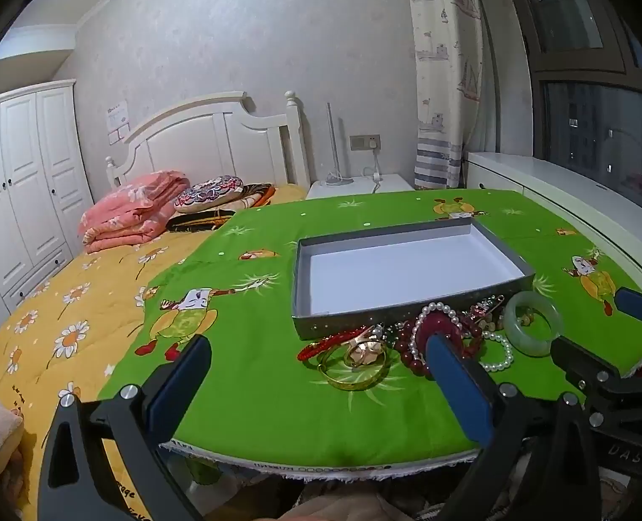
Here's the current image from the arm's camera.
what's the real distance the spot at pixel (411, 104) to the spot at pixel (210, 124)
That's roughly 119 cm.

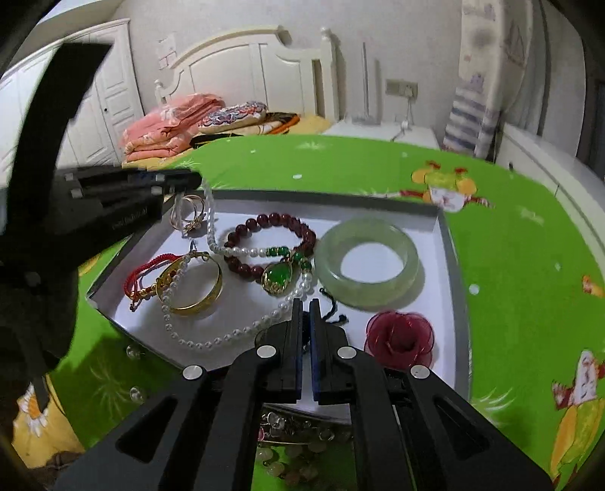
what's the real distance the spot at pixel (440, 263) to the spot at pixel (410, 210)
That's roughly 5 cm.

